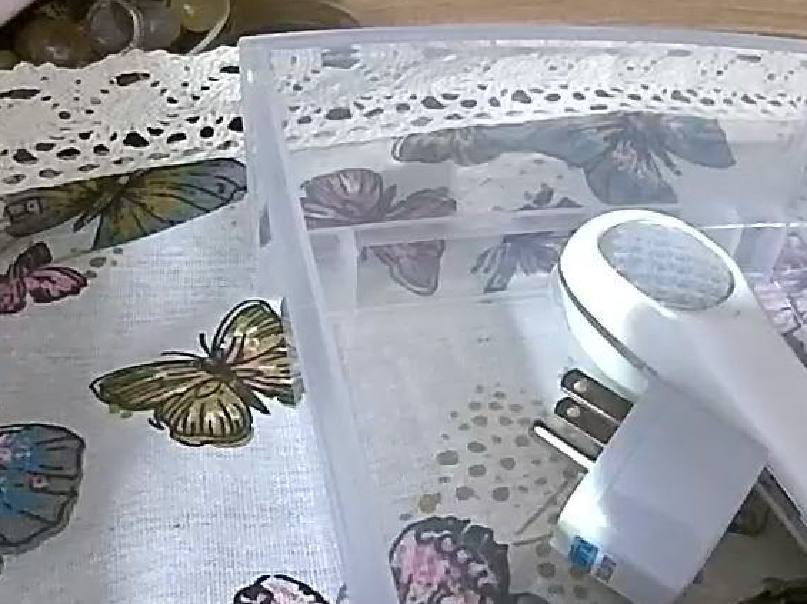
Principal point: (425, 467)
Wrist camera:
where is the white plug adapter relative to the camera? answer as x, y, z in m, using x right, y down, z forward.
0.040, 0.015, 0.161
Camera-frame coordinates of the white lint shaver (x right, y down, z forward), in m?
0.079, -0.001, 0.183
